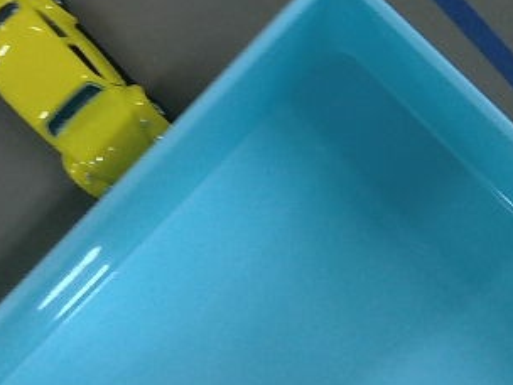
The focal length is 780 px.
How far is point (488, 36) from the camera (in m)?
0.34
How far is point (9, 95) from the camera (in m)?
0.32
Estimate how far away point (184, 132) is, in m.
0.27
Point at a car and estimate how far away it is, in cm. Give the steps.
Pixel: (29, 46)
Edge pixels: (18, 112), (94, 43)
Apparent size = √((94 - 18)² + (112 - 43)²) = 103 px
True size ≈ 4.2 cm
Distance = focal length · true size / apparent size = 780 · 4.2 / 103 = 31.8 cm
